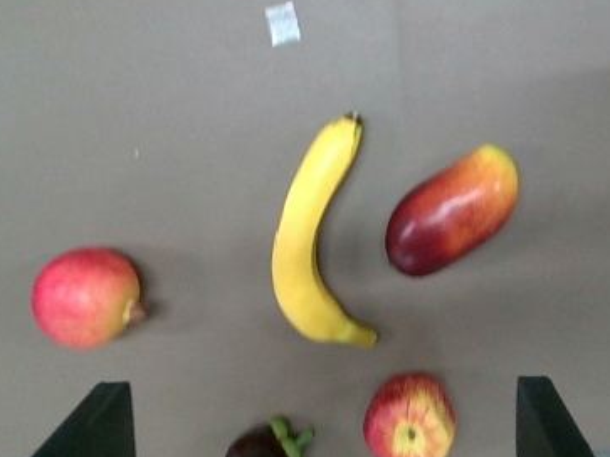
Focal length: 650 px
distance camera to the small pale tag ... 20.8 inches
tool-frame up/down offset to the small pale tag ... 5.1 inches up
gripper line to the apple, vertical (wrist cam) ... 6.8 inches down
